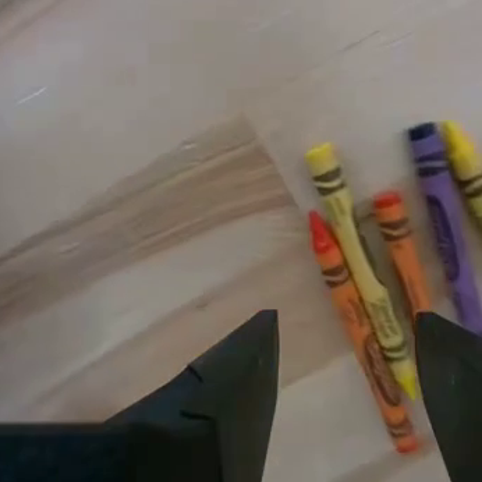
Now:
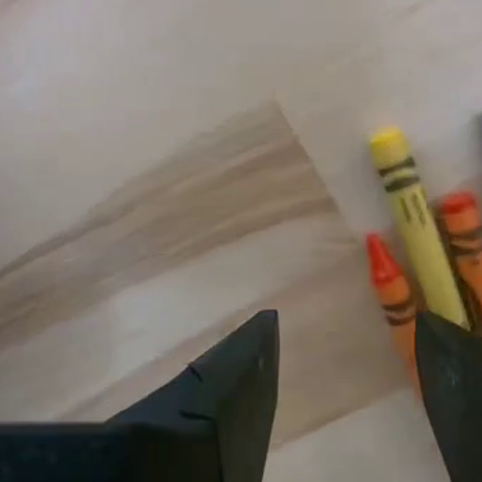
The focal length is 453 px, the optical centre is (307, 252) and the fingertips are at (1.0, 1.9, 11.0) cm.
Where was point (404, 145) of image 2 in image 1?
[333, 158]
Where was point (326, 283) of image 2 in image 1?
[285, 264]
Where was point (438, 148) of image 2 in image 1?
[369, 157]
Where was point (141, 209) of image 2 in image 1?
[129, 204]
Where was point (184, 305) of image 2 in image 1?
[165, 286]
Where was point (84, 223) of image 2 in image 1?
[80, 214]
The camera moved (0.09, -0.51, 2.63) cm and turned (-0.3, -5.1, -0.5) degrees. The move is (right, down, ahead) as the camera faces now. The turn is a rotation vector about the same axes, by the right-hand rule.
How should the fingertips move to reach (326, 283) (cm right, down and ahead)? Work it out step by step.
Same point in image 1: (285, 264)
Lens distortion: small
With the camera's turn undone = (285, 264) rotated by (0.3, 5.1, 0.5) degrees = (325, 262)
Parallax in y = 262 − 283 = -21 px
Pixels from centre = 262 − 252 = 10 px
Depth = (focal length × move down − pixels from centre × move ahead) / parallax = (453 × (-0.51) − 10 × 2.63) / (-21) = (-231.03 − 26.3) / (-21) = -257.33 / (-21) = 12.3 cm
Right of the camera = (x − centre x) × depth / focal length = (326 − 307) × 12.3 / 453 = 0.5 cm
Down from the camera = (y − centre y) × depth / focal length = (283 − 252) × 12.3 / 453 = 0.8 cm
Offset = (right, down, depth) − fingertips = (0.5, 0.8, 12.3) − (1.0, 1.9, 11.0) = (-0.5, -1.1, 1.3) cm
Is that point where the fingertips would close? no
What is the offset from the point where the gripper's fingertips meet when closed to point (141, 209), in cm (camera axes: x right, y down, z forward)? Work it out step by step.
Same point in image 1: (129, 204)
Lens distortion: small
With the camera's turn undone = (129, 204) rotated by (0.3, 5.1, 0.5) degrees = (174, 202)
Parallax in x = 174 − 141 = 33 px
Pixels from centre = 174 − 307 = -133 px
Depth = (focal length × move right − pixels from centre × move ahead) / parallax = (453 × 0.09 − (-133) × 2.63) / 33 = (40.77 − (-349.79)) / 33 = 390.56 / 33 = 11.8 cm
Right of the camera = (x − centre x) × depth / focal length = (141 − 307) × 11.8 / 453 = -4.3 cm
Down from the camera = (y − centre y) × depth / focal length = (209 − 252) × 11.8 / 453 = -1.1 cm
Offset = (right, down, depth) − fingertips = (-4.3, -1.1, 11.8) − (1.0, 1.9, 11.0) = (-5.3, -3.0, 0.8) cm
Is that point where the fingertips would close? no
